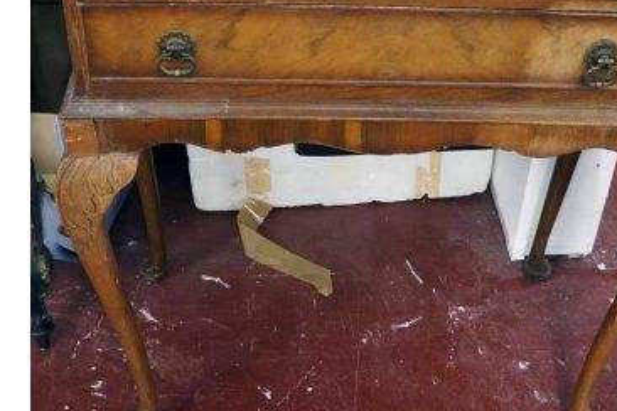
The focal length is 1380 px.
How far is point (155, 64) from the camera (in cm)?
154.6
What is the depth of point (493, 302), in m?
2.144
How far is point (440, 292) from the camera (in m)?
2.153
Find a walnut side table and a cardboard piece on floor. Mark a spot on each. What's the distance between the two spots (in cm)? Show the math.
Walnut side table: pixel (381, 42), depth ~ 154.6 cm
Cardboard piece on floor: pixel (277, 251), depth ~ 221.2 cm
Difference in the image plane ~ 33.0 cm
Depth difference = 221.2 - 154.6 = 66.6 cm
Straight-line distance = sqrt(difference in the image plane**2 + depth difference**2) = sqrt(33.0**2 + 66.6**2) = 74.3 cm
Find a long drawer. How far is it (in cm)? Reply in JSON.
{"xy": [390, 49], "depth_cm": 155.1}
